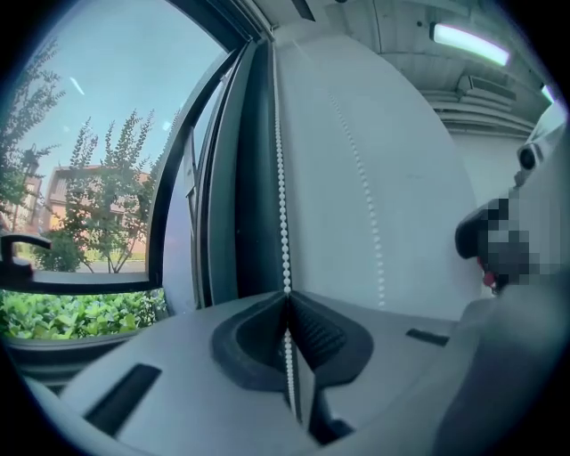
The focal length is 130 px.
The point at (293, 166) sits 17.5 cm from the camera.
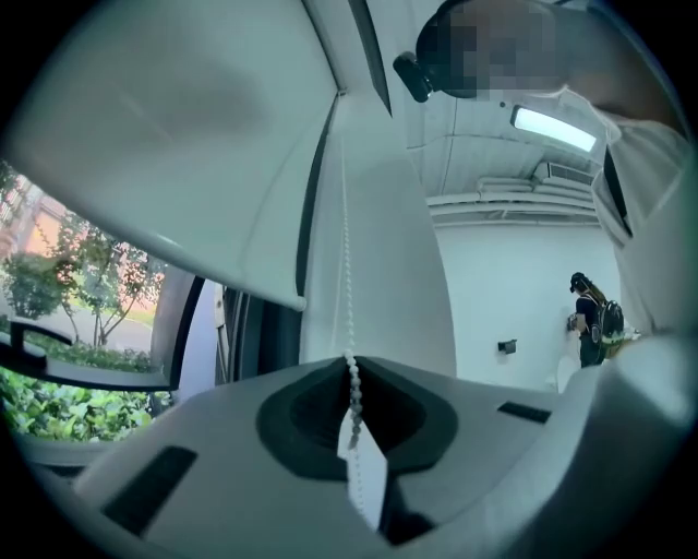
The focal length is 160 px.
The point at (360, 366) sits 9.5 cm from the camera.
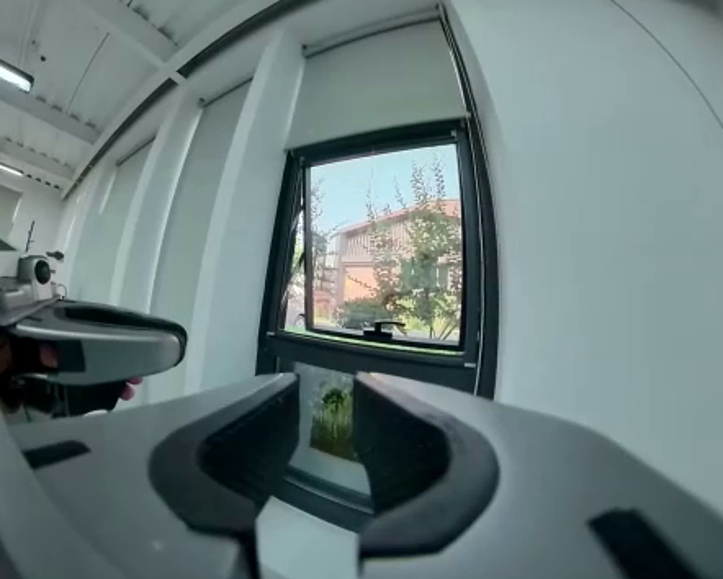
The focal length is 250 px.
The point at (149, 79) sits 105.4 cm from the camera.
